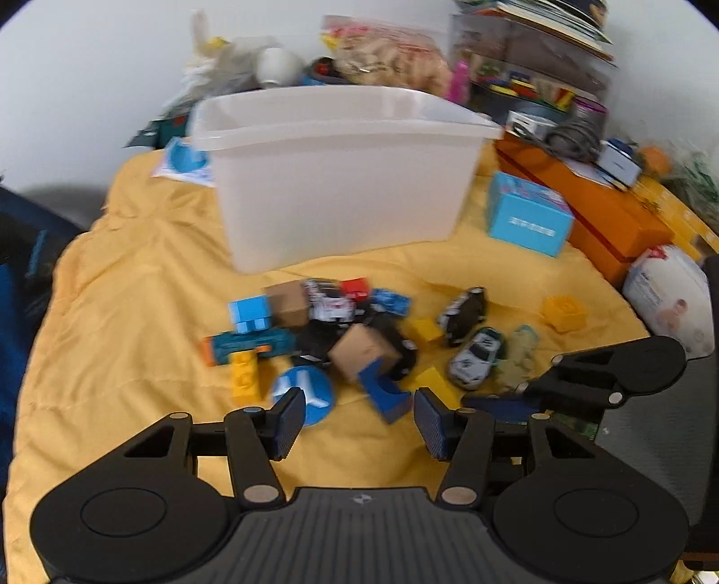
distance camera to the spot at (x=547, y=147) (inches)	14.1
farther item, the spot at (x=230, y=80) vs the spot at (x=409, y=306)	spot at (x=230, y=80)
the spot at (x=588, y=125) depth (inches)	14.7
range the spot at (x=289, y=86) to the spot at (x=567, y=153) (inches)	19.0
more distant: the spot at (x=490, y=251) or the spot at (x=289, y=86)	spot at (x=289, y=86)
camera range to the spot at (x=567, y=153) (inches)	13.7
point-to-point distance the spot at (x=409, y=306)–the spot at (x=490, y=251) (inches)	5.6
